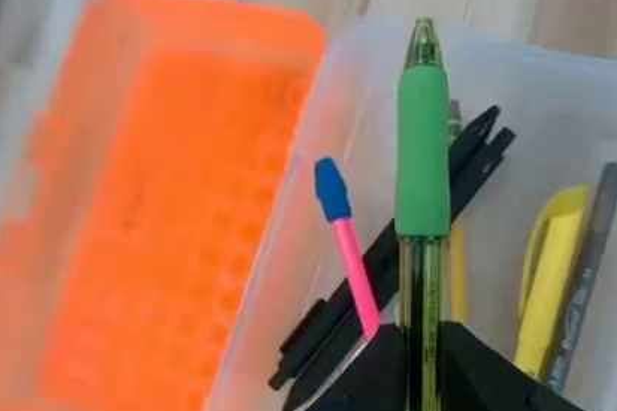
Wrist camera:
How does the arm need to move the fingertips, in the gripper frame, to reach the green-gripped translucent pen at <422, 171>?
Left 2 mm, up 40 mm, forward 1 mm.

